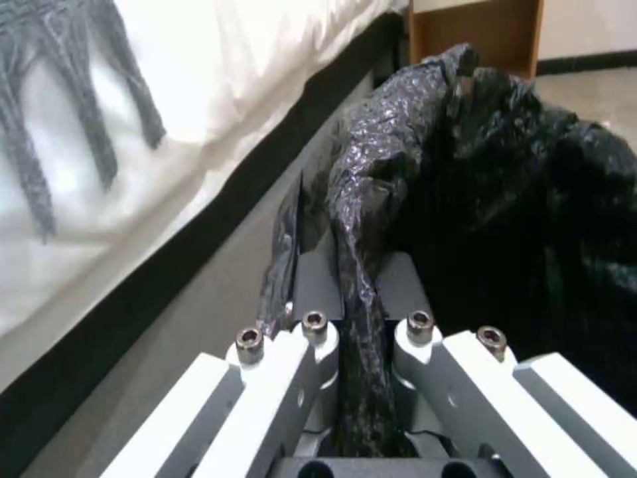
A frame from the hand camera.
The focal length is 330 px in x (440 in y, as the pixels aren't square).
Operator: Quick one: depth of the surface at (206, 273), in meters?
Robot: 0.465
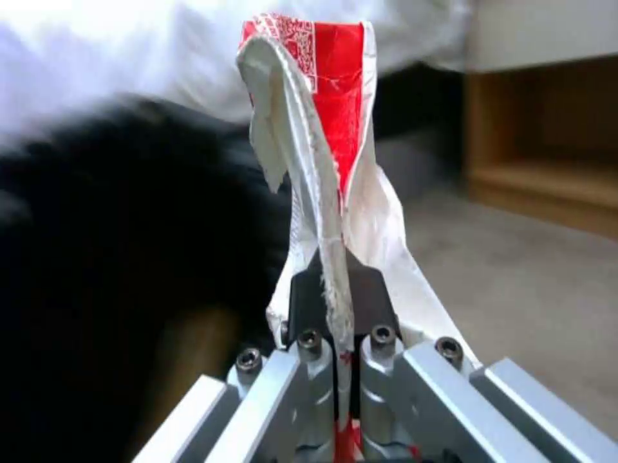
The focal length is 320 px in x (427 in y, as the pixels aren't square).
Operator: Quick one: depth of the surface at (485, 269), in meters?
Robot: 0.647
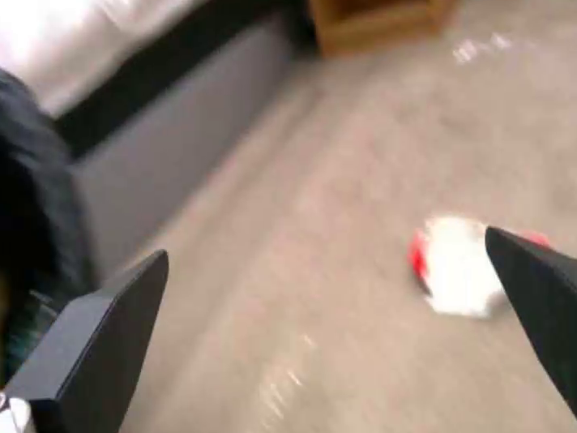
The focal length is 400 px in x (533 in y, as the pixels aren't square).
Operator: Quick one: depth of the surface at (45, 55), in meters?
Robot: 0.684
